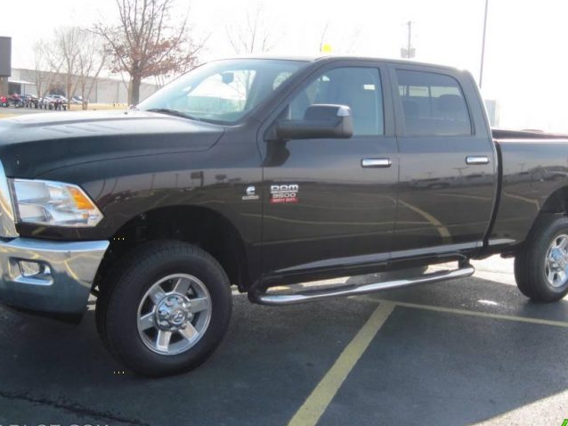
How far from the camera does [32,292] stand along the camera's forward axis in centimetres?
358

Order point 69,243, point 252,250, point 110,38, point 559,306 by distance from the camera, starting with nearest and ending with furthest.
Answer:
point 69,243 < point 252,250 < point 559,306 < point 110,38

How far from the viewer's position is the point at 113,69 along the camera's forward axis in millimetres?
23667

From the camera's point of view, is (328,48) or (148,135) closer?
(148,135)

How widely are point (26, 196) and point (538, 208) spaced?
436 cm

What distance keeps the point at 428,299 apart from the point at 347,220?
1959 mm

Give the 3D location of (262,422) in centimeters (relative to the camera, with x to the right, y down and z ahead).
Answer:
(-12, 112, 356)

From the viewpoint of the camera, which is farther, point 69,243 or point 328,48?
point 328,48

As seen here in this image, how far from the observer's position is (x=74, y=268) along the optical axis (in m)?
3.58

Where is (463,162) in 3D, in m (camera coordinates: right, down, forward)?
(1.43, -0.40, 5.21)

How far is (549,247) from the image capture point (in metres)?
6.01

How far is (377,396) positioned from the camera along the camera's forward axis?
3.94 meters

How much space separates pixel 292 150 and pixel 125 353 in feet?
5.35

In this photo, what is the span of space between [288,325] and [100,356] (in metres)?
1.50

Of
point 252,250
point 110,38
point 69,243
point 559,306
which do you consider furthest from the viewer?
point 110,38

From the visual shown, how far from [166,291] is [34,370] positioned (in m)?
0.95

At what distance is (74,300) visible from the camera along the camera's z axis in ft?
11.9

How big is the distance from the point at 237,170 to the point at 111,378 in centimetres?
147

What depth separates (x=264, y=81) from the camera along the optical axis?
4.60m

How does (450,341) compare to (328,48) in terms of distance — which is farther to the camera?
(328,48)

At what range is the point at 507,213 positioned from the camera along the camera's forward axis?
18.5ft

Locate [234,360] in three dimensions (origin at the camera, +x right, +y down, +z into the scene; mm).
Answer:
(-329, 981, 4407)

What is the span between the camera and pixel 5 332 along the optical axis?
4.63 metres
